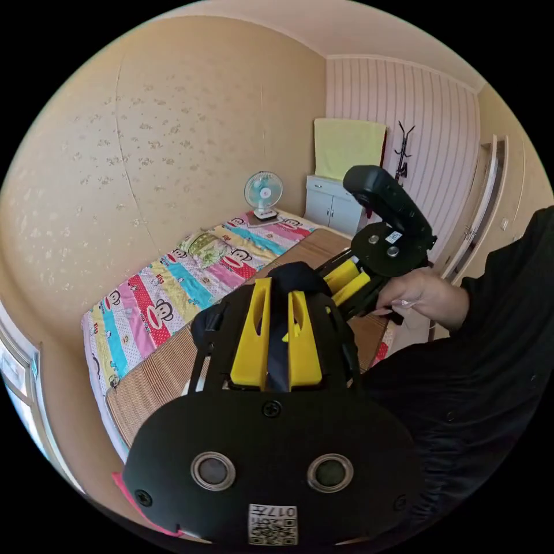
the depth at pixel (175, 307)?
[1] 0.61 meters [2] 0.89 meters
2
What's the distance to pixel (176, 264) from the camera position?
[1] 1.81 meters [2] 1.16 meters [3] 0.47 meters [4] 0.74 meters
2
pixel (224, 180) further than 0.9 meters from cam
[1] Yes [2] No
1
